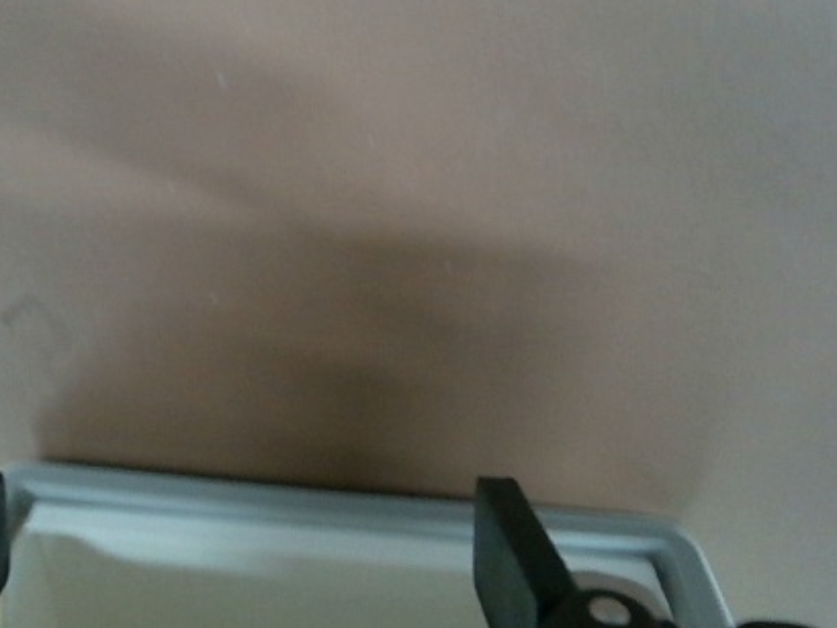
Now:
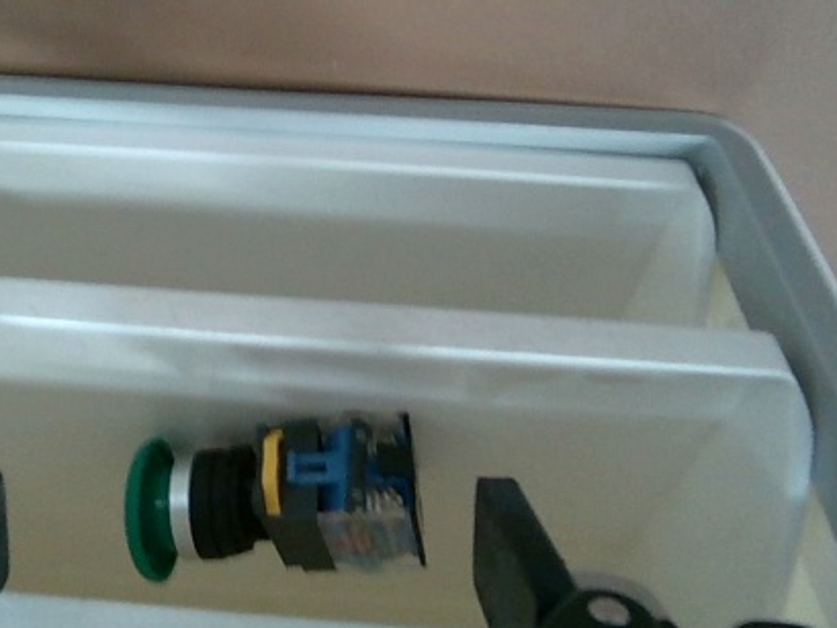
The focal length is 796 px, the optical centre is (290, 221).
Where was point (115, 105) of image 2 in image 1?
[220, 502]
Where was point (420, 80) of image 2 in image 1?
[447, 486]
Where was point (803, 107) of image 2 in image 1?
[731, 515]
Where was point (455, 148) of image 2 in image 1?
hidden
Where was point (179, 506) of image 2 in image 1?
out of view
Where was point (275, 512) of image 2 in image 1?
out of view
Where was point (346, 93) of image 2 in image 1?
[391, 490]
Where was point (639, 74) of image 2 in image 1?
[609, 490]
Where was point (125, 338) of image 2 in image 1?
out of view
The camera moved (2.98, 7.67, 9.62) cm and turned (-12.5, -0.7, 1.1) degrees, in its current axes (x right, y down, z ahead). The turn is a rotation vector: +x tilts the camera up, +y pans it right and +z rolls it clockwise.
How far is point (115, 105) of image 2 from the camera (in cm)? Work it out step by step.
In image 1: (220, 502)
Lens distortion: small
With the camera's turn undone = (220, 502) rotated by (12.5, 0.7, -1.1) degrees = (237, 319)
Shift in y = 319 − 105 = 214 px
Pixels from centre = 319 − 221 = 98 px
Depth = (focal length × move down − pixels from centre × move ahead) / shift = (796 × 7.67 − 98 × 9.62) / 214 = (6105.32 − 942.76) / 214 = 5162.56 / 214 = 24.1 cm
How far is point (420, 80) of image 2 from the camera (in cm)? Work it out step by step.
In image 1: (447, 486)
Lens distortion: small
With the camera's turn undone = (447, 486) rotated by (12.5, 0.7, -1.1) degrees = (453, 301)
Shift in y = 301 − 80 = 221 px
Pixels from centre = 301 − 221 = 80 px
Depth = (focal length × move down − pixels from centre × move ahead) / shift = (796 × 7.67 − 80 × 9.62) / 221 = (6105.32 − 769.6) / 221 = 5335.72 / 221 = 24.1 cm
